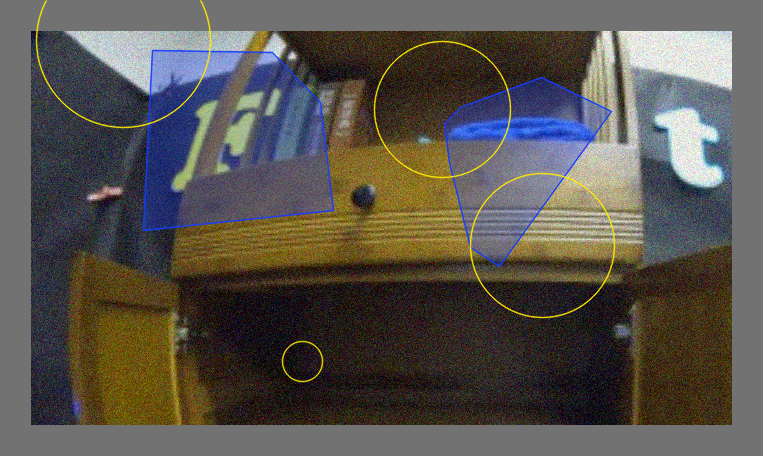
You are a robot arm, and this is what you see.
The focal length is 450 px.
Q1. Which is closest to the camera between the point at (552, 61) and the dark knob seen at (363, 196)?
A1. dark knob seen at (363, 196)

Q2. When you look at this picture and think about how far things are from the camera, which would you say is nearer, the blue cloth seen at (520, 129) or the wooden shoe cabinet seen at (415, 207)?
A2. wooden shoe cabinet

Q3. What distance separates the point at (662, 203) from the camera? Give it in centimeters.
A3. 90.7

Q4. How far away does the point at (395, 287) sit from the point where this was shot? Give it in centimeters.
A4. 84.7

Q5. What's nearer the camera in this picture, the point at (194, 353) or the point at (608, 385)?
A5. point at (608, 385)

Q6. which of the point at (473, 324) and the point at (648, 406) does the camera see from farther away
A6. point at (473, 324)

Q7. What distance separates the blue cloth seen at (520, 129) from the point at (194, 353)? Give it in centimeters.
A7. 52.5

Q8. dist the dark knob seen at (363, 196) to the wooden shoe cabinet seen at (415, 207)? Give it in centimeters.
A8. 5.5

